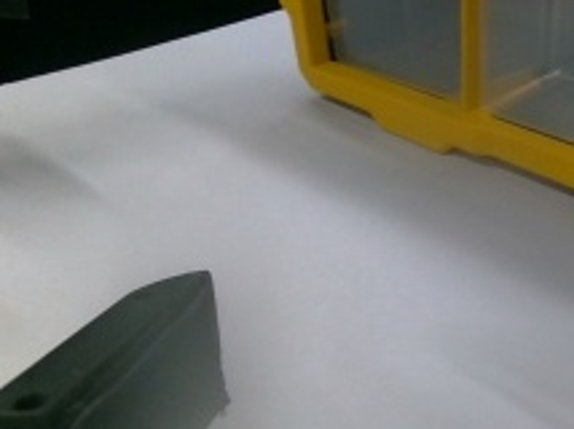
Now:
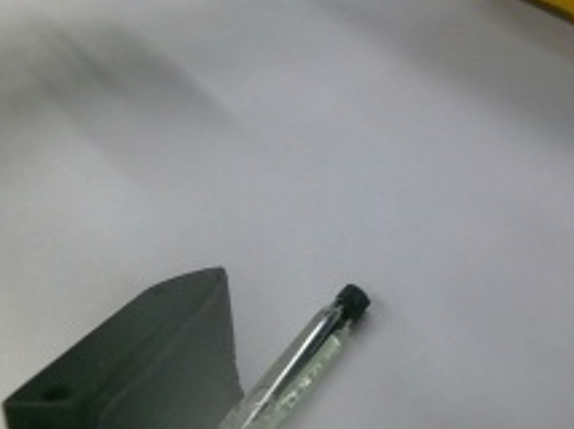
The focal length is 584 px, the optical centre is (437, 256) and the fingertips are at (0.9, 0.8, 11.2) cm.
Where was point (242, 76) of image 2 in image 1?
[110, 166]
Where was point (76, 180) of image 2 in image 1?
out of view
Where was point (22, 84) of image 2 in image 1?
out of view
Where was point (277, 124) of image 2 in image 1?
[137, 199]
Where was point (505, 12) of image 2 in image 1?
[326, 114]
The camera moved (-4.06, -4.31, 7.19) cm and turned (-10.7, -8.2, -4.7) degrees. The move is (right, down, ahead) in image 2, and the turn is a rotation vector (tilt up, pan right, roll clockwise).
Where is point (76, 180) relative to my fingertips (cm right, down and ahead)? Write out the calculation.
In image 1: out of view, so can't triangulate
Estimated depth: about 20.8 cm
Right of the camera = (x - centre x) * depth / focal length = (76 - 437) * 20.8 / 584 = -12.9 cm
Down from the camera = (y - centre y) * depth / focal length = (180 - 256) * 20.8 / 584 = -2.7 cm
Offset = (right, down, depth) - fingertips = (-12.9, -2.7, 20.8) - (0.9, 0.8, 11.2) = (-13.8, -3.5, 9.6) cm
Between the fingers? no
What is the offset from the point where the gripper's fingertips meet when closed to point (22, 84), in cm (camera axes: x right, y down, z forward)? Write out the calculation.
In image 1: out of view, so can't triangulate
Estimated depth: about 25.6 cm
Right of the camera: about -18.4 cm
Down from the camera: about -7.6 cm
Offset = (right, down, depth) - fingertips = (-18.4, -7.6, 25.6) - (0.9, 0.8, 11.2) = (-19.3, -8.4, 14.4) cm
Between the fingers? no
